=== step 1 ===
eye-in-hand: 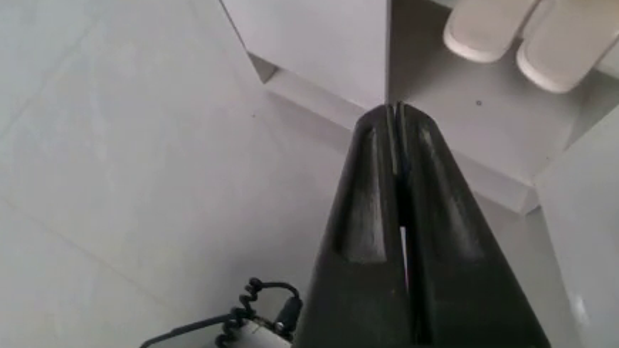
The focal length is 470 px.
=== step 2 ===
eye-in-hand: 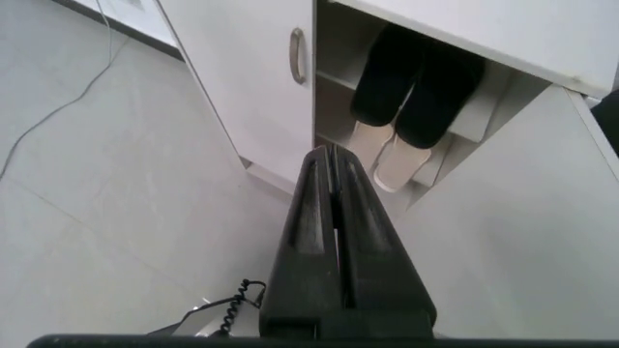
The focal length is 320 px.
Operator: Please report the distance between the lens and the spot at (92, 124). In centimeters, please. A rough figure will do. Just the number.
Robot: 95
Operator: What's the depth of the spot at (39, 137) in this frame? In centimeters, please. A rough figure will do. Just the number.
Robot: 96
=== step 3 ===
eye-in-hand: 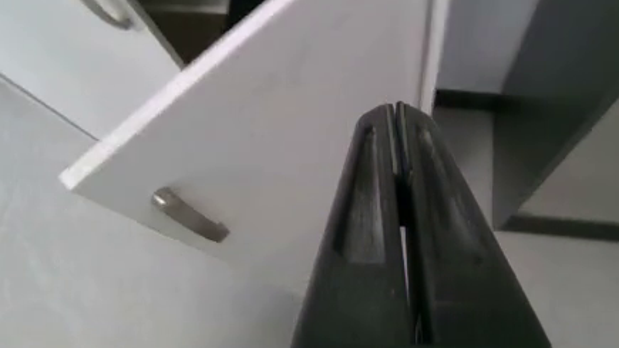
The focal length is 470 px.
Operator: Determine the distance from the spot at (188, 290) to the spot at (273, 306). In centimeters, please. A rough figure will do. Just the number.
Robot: 20
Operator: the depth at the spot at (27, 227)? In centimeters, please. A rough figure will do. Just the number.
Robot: 118
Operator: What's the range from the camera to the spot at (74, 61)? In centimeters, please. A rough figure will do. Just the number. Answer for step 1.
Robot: 80
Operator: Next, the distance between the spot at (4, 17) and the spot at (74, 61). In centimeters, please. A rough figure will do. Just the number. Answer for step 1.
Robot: 20
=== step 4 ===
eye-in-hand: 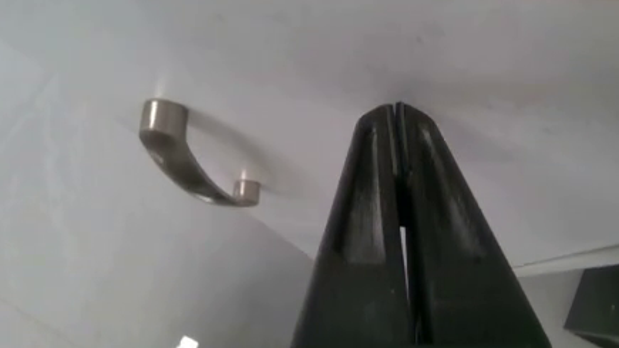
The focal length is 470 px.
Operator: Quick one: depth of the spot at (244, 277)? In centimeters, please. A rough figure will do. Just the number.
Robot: 91
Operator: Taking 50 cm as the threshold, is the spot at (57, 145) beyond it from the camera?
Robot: yes
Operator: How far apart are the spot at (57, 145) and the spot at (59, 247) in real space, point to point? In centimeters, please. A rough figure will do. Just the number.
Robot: 21
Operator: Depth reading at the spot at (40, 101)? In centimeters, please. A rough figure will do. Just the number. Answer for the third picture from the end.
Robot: 101
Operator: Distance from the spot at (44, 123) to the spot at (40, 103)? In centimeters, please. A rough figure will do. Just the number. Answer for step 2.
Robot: 8
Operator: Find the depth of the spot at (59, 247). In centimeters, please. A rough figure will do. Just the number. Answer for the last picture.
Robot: 98
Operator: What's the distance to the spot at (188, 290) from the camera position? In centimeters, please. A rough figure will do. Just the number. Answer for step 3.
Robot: 108
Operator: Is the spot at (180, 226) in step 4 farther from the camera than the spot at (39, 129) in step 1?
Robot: yes
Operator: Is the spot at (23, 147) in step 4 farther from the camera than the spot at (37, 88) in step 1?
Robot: yes
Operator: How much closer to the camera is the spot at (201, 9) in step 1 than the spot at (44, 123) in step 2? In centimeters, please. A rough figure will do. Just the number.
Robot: 20
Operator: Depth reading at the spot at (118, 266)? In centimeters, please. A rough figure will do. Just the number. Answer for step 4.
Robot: 95
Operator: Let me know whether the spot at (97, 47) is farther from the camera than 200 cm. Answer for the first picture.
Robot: no
